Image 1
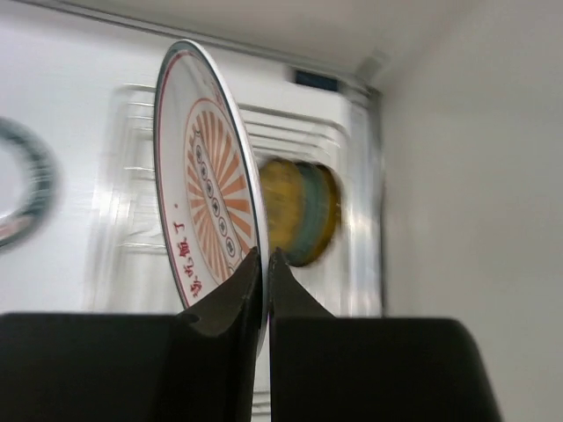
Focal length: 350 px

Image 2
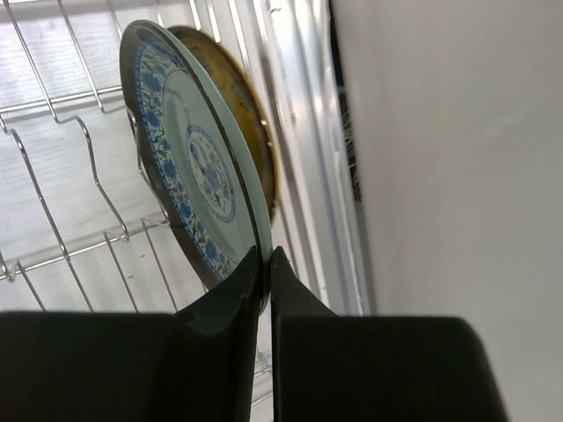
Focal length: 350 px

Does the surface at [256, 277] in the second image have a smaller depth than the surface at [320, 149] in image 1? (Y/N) Y.
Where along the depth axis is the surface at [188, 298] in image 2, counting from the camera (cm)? 33.9cm.
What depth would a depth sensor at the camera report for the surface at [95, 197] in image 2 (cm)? 28.3cm.
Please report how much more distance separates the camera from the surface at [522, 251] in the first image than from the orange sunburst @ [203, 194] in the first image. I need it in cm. 18.1cm.
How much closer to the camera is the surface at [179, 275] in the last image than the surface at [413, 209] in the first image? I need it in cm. 28.9cm.
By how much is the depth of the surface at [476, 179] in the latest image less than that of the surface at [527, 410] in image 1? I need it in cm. 8.4cm.
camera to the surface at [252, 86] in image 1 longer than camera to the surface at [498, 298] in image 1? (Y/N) Y.
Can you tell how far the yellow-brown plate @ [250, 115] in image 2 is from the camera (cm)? 19.1cm.
